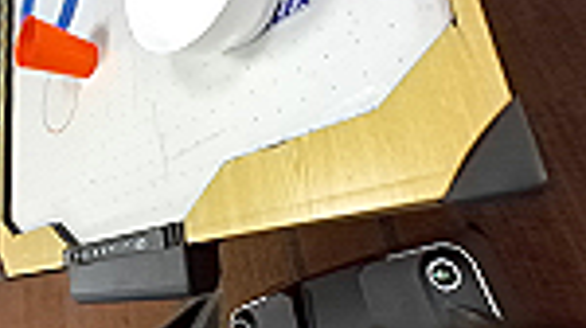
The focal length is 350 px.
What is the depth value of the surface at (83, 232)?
Roughly 47.2 centimetres.

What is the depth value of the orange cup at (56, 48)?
Roughly 45.1 centimetres.

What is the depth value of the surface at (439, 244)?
Roughly 67.9 centimetres.

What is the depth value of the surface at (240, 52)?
Roughly 32.9 centimetres.

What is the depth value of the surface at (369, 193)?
Roughly 23.2 centimetres.

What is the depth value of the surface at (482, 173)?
Roughly 19.6 centimetres.

